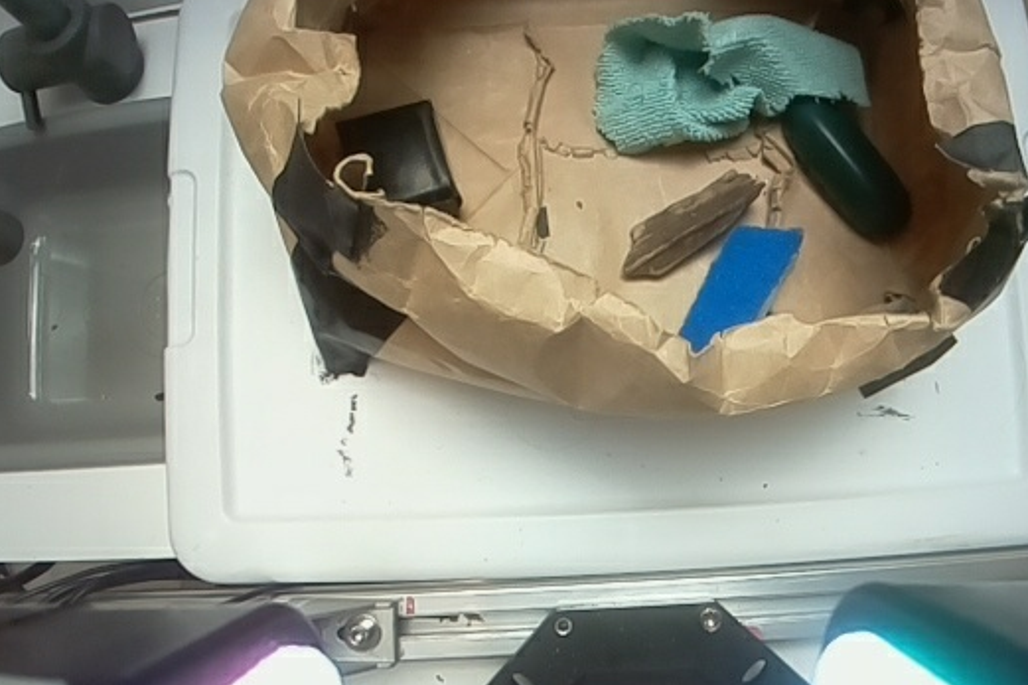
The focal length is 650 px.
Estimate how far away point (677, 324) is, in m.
0.287
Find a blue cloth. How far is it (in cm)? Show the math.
Location: (687, 77)
Edge pixels: (596, 92), (857, 51)
Size in the image = √((857 − 596)² + (92 − 51)²) = 264 px
Physical size ≈ 11.1 cm
Distance = focal length × physical size ÷ size in the image = 650 × 11.1 ÷ 264 = 27.3 cm
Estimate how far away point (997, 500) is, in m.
0.277
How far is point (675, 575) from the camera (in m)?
0.281
